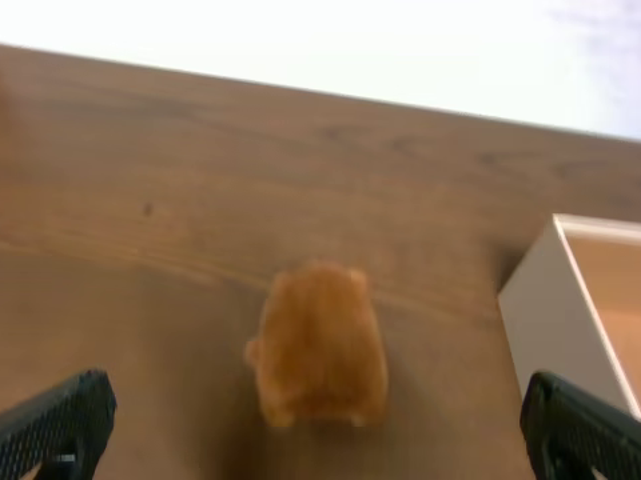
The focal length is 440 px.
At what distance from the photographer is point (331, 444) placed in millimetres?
291

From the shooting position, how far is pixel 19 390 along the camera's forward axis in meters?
0.292

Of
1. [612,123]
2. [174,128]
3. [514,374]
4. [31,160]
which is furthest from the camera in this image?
[612,123]

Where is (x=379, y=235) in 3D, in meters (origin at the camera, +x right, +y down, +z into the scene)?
(0.058, -0.005, 0.429)

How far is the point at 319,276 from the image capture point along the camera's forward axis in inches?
11.39

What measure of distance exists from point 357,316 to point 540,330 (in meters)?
0.144

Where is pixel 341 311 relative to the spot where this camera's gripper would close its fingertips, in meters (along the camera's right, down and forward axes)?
(0.016, 0.011, 0.179)

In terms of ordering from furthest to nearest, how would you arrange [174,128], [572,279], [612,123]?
[612,123] → [174,128] → [572,279]

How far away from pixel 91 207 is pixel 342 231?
245 mm

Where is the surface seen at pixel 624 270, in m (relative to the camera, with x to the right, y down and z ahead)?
(0.241, 0.024, 0.346)

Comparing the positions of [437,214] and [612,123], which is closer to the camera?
[437,214]

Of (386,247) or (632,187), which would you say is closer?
(386,247)

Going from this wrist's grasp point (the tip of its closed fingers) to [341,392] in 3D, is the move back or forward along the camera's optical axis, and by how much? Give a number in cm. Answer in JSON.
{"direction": "forward", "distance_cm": 16.3}

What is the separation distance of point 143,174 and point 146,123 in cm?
9.8

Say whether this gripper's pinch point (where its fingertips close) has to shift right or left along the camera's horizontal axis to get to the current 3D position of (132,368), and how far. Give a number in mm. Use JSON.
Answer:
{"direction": "left", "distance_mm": 133}

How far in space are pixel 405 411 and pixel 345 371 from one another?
83 millimetres

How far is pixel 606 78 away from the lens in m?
0.543

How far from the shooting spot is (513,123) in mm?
603

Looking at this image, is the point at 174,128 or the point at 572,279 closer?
the point at 572,279

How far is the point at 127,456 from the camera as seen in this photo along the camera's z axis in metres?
0.272

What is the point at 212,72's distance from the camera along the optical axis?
23.96 inches

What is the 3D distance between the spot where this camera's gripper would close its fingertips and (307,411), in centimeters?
18.4

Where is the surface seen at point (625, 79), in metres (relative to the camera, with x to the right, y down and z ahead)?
(0.379, -0.200, 0.542)

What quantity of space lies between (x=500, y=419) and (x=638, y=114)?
1.595ft

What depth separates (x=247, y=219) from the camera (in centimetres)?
42.5

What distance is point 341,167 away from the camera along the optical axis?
497 mm

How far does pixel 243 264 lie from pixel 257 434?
14.8 centimetres
